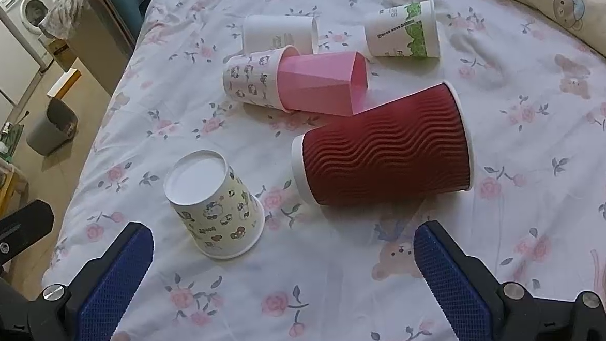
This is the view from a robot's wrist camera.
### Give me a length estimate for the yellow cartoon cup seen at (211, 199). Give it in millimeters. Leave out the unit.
94

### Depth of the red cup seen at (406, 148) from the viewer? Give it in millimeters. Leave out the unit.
207

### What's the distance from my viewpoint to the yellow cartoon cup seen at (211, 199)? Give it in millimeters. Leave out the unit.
219

